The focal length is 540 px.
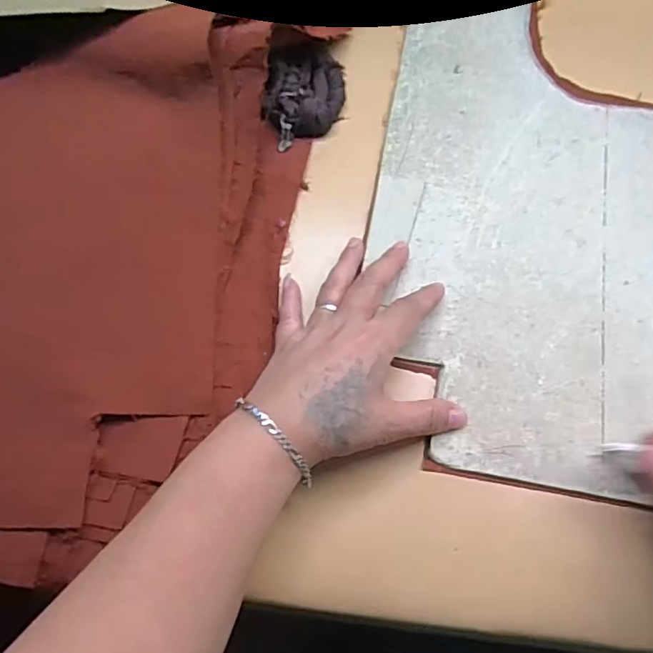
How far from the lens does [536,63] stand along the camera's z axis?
15.83 inches

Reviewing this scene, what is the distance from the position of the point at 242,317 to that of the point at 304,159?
0.417ft

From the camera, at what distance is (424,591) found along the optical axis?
280mm

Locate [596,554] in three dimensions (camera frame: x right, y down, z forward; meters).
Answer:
(0.138, 0.117, 0.276)

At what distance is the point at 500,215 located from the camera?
35.8 centimetres

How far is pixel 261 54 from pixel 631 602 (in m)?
0.375

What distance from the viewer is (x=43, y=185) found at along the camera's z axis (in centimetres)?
32.4

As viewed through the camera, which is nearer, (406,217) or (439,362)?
(439,362)

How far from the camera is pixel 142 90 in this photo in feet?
1.150

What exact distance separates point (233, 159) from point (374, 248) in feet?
0.361

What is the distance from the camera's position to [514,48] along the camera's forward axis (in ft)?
1.341

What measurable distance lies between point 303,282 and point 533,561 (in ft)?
0.670

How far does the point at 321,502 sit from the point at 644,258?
0.830ft

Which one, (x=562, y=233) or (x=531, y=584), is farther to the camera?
(x=562, y=233)

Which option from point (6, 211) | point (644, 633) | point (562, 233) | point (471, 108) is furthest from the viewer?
point (471, 108)

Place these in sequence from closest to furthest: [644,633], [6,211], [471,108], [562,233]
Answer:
[644,633] → [6,211] → [562,233] → [471,108]

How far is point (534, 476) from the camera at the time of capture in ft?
0.978

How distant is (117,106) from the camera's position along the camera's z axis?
0.348 meters

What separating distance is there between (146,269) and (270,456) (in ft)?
0.469

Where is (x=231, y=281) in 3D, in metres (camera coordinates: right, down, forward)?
(-0.060, -0.028, 0.339)

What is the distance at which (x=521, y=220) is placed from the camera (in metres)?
0.356

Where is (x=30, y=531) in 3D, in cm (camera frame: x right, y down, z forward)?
(-15.3, 10.6, 27.9)

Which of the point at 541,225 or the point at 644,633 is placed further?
the point at 541,225
